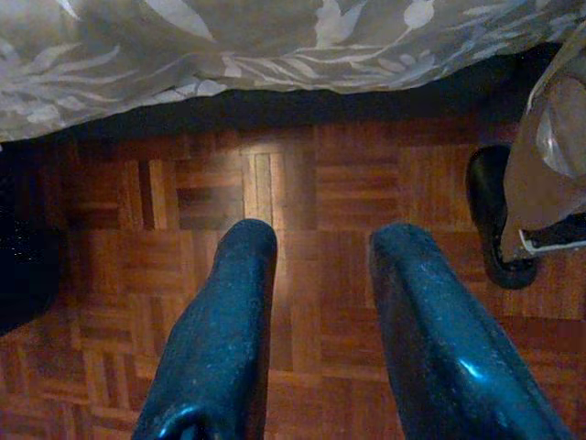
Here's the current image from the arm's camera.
what depth is the spot at pixel <480, 171> at
1: 111 mm
2: 529 mm
3: 187 mm
4: 314 mm

2

what depth is the dark shoe at <494, 221> at
1: 498 mm
2: 920 mm

1

what depth is the spot at pixel <267, 176> at
1: 655 mm
2: 1076 mm

1

what depth is the wooden floor at <302, 193> at
1: 343 mm
2: 642 mm

2

what depth is the spot at pixel <396, 149> at
1: 346 mm
2: 1021 mm
3: 595 mm

3

what depth is the spot at pixel <423, 66> at
1: 259 mm
2: 466 mm

1

Please tell me the depth of the spot at pixel <112, 90> as seen from the camera.
1: 147 mm
2: 297 mm

2

